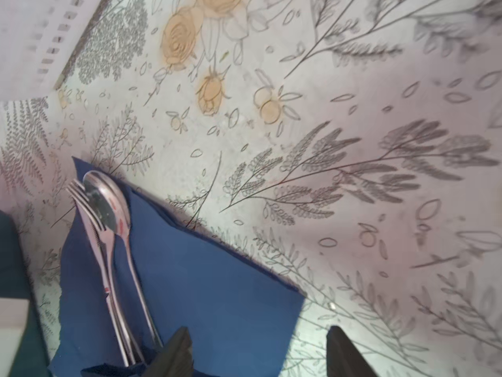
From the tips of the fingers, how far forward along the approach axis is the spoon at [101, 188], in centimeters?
10.1cm
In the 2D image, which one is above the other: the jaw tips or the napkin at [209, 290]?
the napkin at [209, 290]
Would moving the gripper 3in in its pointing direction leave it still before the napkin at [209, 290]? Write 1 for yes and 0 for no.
0
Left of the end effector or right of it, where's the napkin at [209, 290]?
left
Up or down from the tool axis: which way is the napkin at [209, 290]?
down
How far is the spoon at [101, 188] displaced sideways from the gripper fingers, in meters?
0.105m to the left
